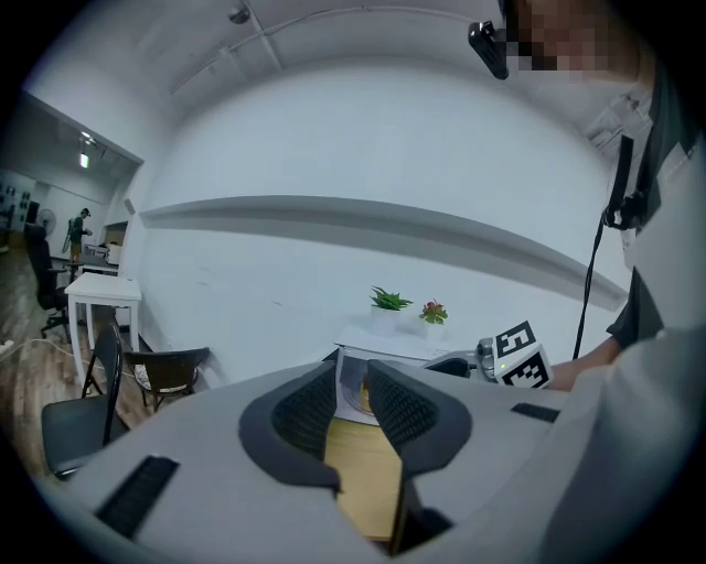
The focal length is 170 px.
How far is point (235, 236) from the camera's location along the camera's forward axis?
0.871m

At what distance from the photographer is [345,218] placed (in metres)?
0.783

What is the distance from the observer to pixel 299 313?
2.553ft

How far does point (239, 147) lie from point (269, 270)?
2.740 feet

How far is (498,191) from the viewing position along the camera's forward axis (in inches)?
21.00

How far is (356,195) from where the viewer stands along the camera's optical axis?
613 mm

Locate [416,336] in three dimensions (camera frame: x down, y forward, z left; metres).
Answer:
(0.223, 0.629, -0.251)

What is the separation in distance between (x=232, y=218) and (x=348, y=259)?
816mm

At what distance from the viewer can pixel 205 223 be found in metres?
0.926

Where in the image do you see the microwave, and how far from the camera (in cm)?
[380,354], 40.5 cm

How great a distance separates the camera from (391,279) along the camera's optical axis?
0.735 meters

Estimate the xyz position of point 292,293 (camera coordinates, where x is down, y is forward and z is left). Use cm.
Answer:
(6.1, 79.0, 30.2)

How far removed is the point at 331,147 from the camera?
0.650 meters

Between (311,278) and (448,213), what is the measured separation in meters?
0.654

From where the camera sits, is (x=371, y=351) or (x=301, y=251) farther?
(x=301, y=251)

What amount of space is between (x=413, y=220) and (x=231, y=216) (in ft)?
3.557

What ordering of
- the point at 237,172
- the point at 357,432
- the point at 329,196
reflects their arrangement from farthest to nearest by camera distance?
the point at 237,172, the point at 329,196, the point at 357,432

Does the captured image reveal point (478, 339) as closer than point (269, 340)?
Yes
